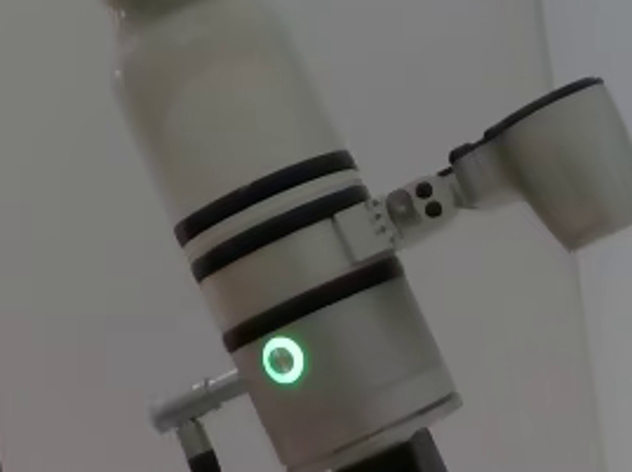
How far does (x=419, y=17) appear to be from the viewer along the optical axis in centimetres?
93.8

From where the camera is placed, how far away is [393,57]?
0.937m

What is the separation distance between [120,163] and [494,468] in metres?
0.320

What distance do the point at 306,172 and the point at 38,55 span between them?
536 millimetres

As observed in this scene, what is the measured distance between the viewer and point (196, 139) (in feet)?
1.361

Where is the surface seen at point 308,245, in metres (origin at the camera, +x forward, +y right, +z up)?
(0.406, -0.002, -0.003)

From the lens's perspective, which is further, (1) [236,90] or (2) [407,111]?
(2) [407,111]

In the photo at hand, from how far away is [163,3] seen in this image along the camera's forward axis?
1.378 feet

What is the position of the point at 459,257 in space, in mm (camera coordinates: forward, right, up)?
(944, 96, -14)

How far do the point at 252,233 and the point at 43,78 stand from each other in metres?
0.535

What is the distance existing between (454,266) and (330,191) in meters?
0.541

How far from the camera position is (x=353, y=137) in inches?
36.83

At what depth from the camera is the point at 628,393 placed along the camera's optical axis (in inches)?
36.13

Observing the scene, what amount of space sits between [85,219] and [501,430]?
0.309m

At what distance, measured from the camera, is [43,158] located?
912 mm

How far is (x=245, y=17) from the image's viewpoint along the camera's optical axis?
424mm

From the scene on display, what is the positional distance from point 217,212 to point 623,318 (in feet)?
1.801

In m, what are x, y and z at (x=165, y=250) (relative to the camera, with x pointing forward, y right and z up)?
(0.921, -0.097, -0.009)

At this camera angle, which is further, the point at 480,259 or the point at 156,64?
the point at 480,259

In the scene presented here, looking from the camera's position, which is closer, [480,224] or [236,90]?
[236,90]

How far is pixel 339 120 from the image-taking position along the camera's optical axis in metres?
0.934
